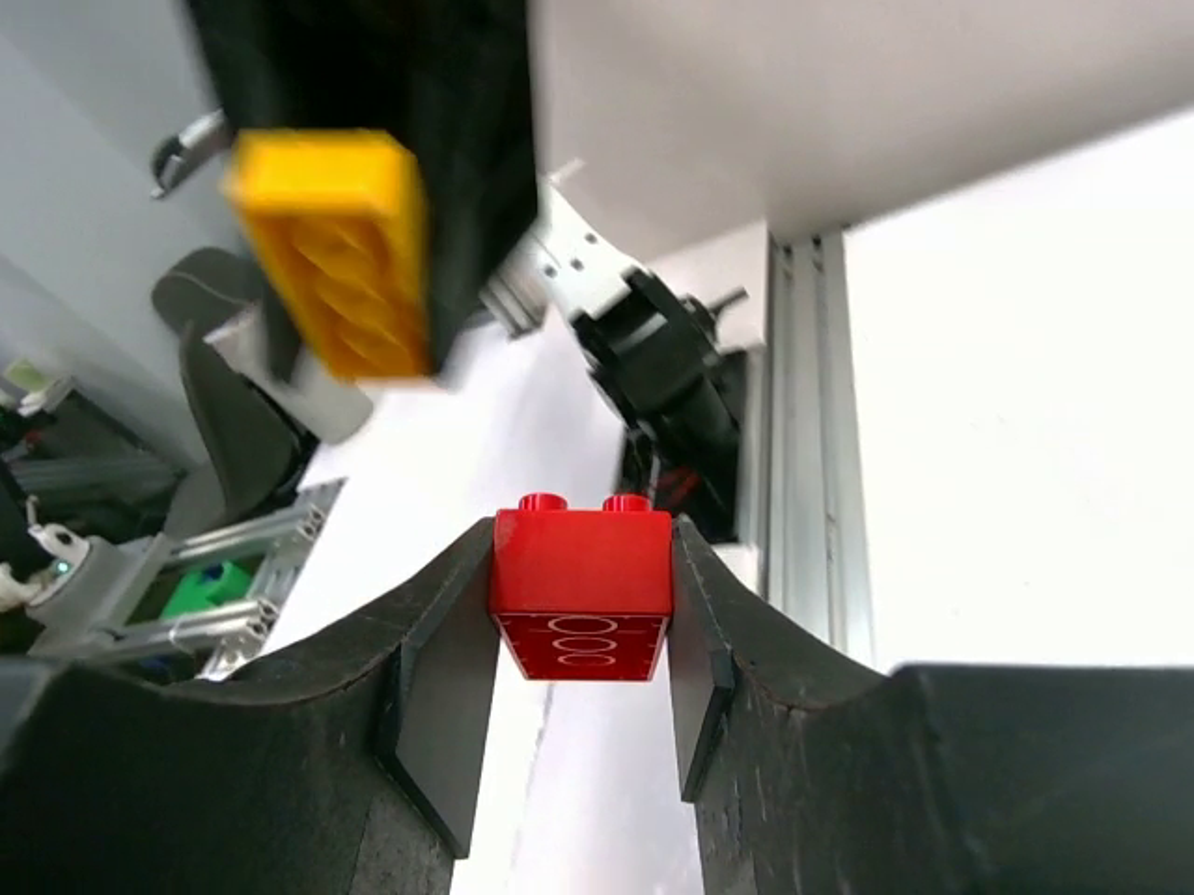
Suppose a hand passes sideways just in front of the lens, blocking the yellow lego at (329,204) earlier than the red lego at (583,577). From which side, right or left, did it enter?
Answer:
left
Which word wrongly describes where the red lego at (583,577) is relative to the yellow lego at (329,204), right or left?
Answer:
left
